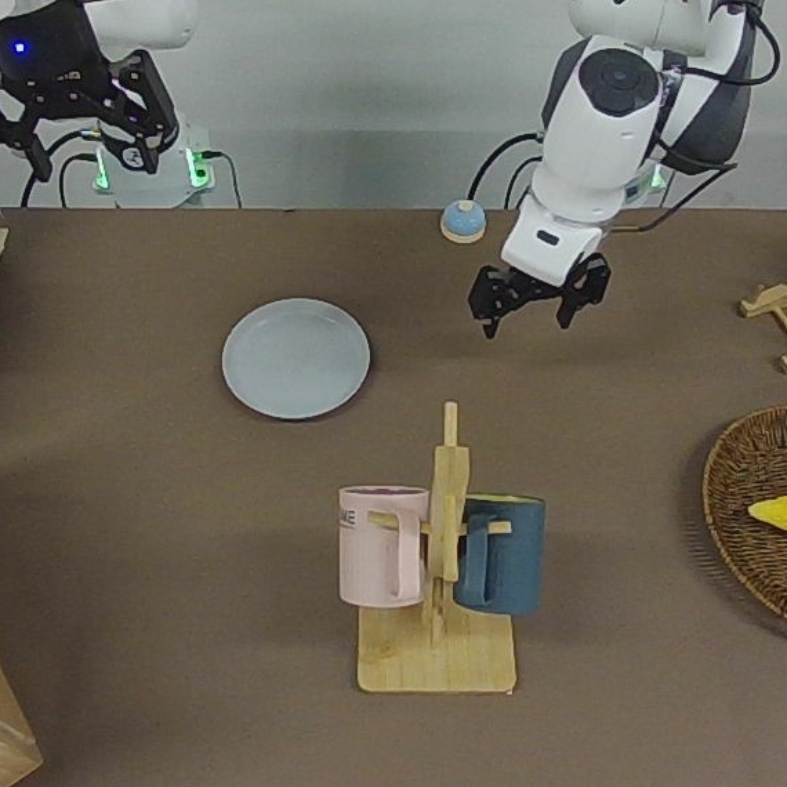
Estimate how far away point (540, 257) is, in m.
0.786
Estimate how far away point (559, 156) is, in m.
0.745
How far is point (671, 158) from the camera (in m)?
0.799
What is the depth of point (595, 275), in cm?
91.9
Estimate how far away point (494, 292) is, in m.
0.895
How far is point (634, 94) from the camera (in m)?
0.698
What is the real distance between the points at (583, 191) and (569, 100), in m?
0.085
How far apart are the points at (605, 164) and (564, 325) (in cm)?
28.2
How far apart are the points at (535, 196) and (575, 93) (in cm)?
11.4
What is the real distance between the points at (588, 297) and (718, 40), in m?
0.292
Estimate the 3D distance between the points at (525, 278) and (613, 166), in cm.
18.4
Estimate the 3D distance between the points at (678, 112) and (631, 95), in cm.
9.4
